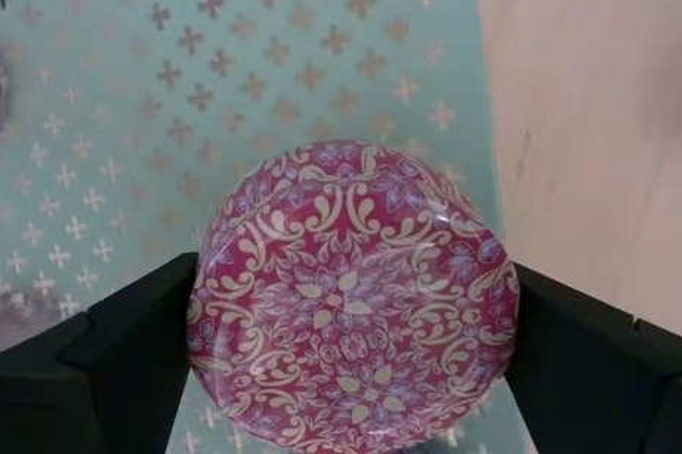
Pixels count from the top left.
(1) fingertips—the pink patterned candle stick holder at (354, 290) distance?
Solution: 1.1 inches
